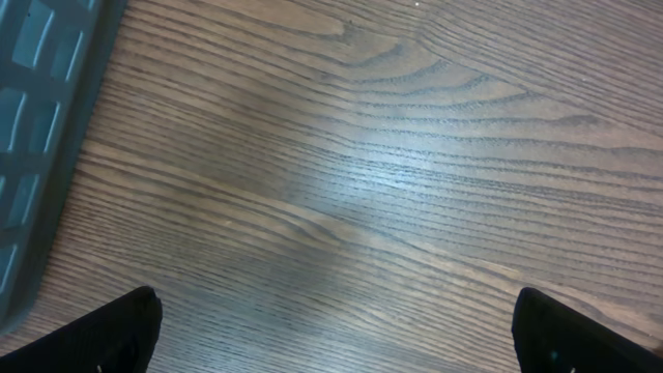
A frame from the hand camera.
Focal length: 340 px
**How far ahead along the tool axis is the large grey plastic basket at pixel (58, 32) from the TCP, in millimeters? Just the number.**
90

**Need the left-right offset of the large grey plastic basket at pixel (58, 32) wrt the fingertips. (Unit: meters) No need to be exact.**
left: 0.12

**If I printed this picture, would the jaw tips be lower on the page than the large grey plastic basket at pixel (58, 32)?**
yes

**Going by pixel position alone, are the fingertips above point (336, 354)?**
yes

